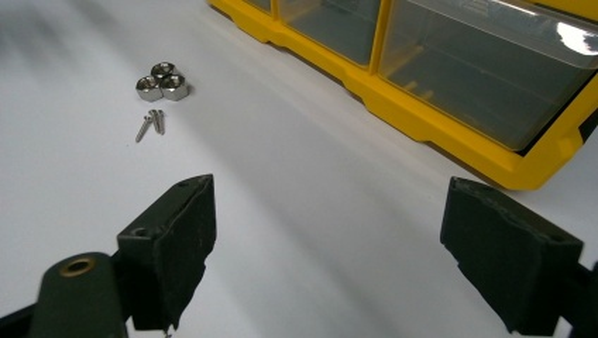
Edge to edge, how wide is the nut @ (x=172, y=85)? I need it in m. 0.021 m, roughly.
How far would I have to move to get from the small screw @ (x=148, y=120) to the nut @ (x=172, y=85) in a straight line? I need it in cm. Approximately 3.7 cm.
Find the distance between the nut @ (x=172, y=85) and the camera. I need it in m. Somewhere near 0.262 m.
